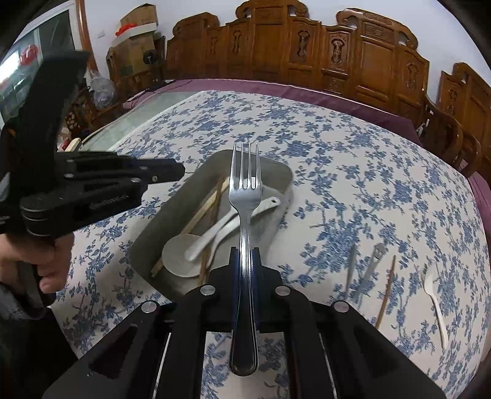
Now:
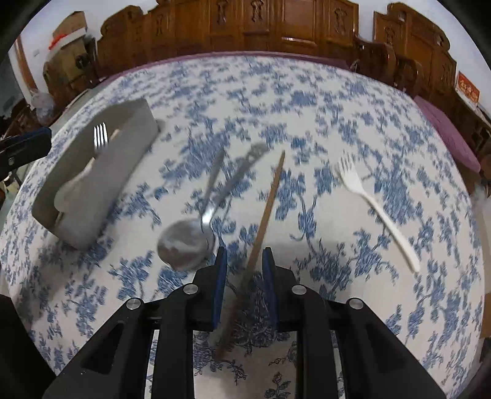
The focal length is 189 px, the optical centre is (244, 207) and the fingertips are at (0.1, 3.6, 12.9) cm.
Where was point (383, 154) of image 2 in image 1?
[447, 257]
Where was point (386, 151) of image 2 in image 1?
[449, 253]
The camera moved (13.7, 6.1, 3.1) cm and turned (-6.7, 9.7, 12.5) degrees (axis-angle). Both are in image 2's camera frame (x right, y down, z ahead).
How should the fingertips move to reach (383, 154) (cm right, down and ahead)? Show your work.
Match in image 1: (447, 257)
Lens distortion: too large to triangulate
Depth: about 20.0 cm
Right of the camera: about 19.1 cm
Down from the camera: about -7.3 cm
From the fingertips = (right, down, depth) - fingertips = (19.1, -7.3, 20.0) - (0.1, 3.6, 12.9) = (19.0, -10.9, 7.1) cm
Would closing now pinch that exact spot? no
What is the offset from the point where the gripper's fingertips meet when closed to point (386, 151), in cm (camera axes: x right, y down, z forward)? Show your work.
Match in image 1: (449, 253)
Lens distortion: too large to triangulate
Depth: about 20.3 cm
Right of the camera: about 20.1 cm
Down from the camera: about -7.9 cm
From the fingertips = (right, down, depth) - fingertips = (20.1, -7.9, 20.3) - (0.1, 3.6, 12.9) = (20.0, -11.5, 7.4) cm
Would closing now pinch that exact spot? no
